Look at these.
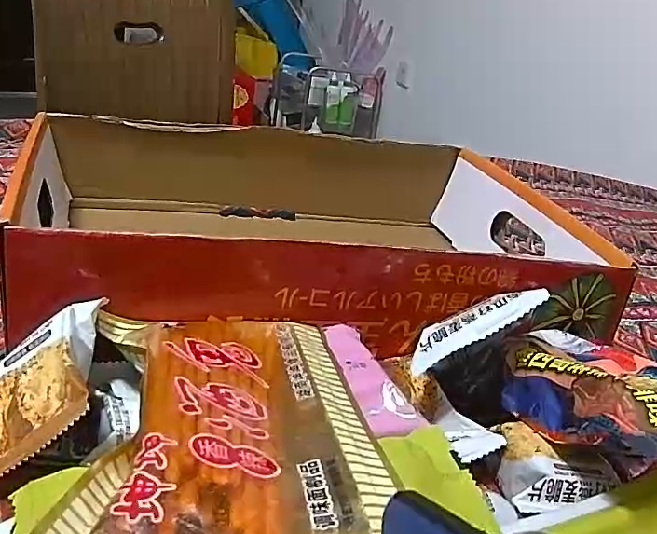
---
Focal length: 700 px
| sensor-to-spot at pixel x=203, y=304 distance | 292mm |
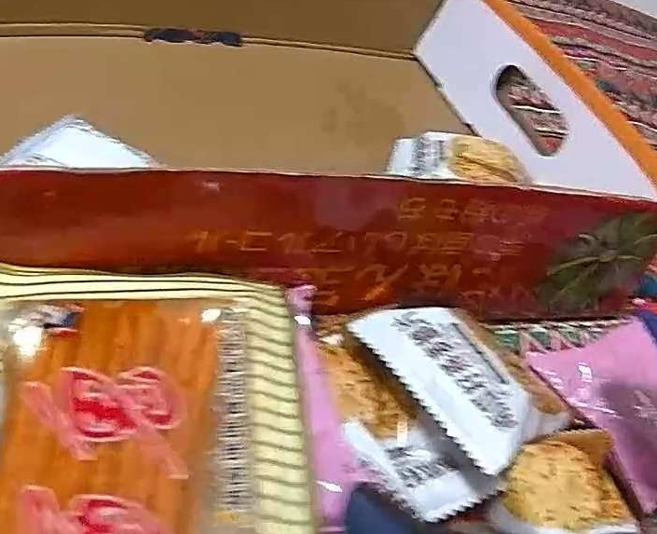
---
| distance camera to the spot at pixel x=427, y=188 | 208mm |
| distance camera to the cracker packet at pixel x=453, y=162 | 309mm |
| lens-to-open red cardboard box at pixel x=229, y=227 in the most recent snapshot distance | 196mm |
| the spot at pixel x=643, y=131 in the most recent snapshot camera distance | 494mm |
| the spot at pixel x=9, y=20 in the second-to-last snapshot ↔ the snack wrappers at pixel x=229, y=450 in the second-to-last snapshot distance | 4903mm |
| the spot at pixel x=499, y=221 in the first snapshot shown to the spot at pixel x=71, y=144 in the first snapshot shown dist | 307mm |
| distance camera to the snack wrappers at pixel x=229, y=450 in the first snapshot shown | 185mm |
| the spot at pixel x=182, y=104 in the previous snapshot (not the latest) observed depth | 1266mm |
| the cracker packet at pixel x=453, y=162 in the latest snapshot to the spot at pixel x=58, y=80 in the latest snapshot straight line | 196mm |
